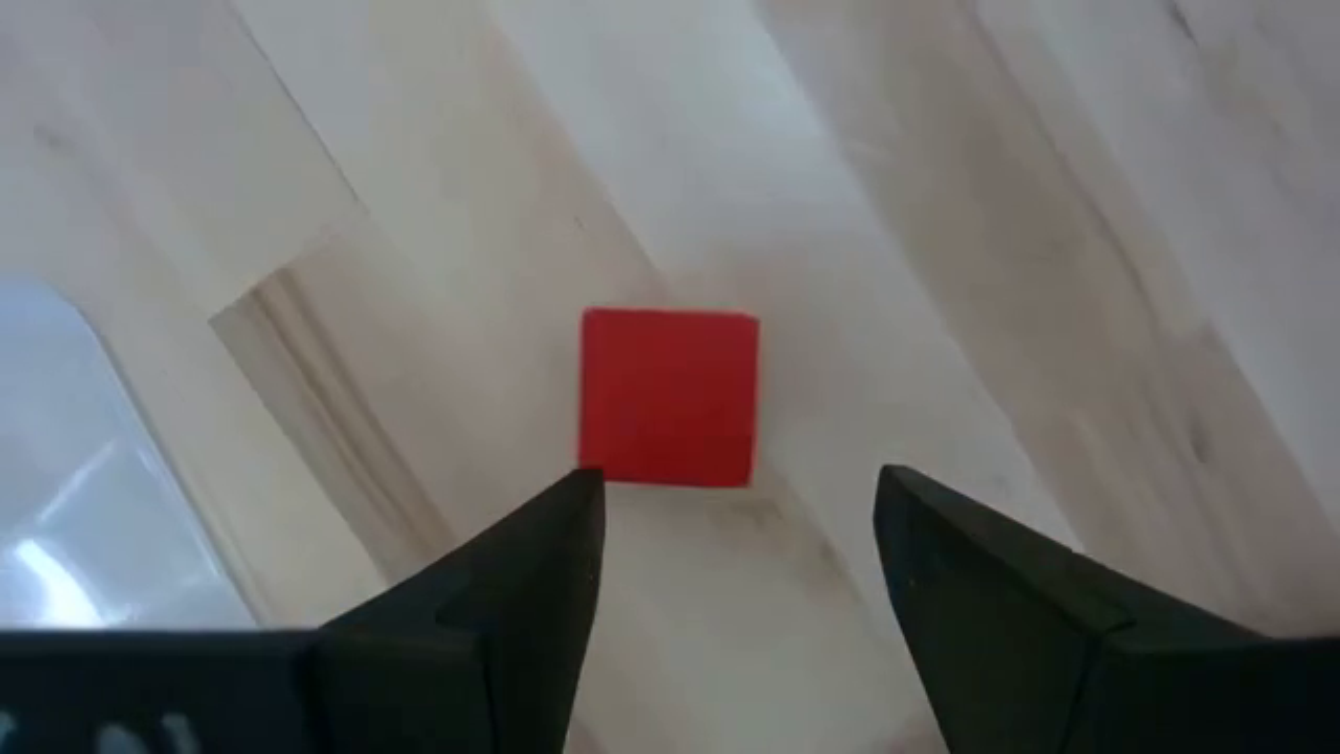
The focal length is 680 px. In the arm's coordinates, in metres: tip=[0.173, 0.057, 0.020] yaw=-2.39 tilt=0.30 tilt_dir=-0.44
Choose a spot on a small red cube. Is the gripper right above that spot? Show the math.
Small red cube: pixel (668, 398)
Where the gripper would land: (743, 489)
Error right in the picture ≈ -0.013 m
Error up in the picture ≈ 0.014 m
Picture right, in the arm's axes = (cos(yaw), sin(yaw)) = (cos(-2.39), sin(-2.39)) = (-0.731, -0.683)
Picture up, in the arm's axes = (-sin(yaw), cos(yaw)) = (0.683, -0.731)
Move = error right × picture right + error up × picture up = -0.013 × (-0.731, -0.683) + 0.014 × (0.683, -0.731) = (0.019, -0.001) m
New position = tip + move = (0.173, 0.057) + (0.019, -0.001) = (0.192, 0.056) m
Length of the move = √(0.019² + (-0.001)²) = 0.019 m
Lined up (within 0.02 m)? 0.019 < 0.02, so yes
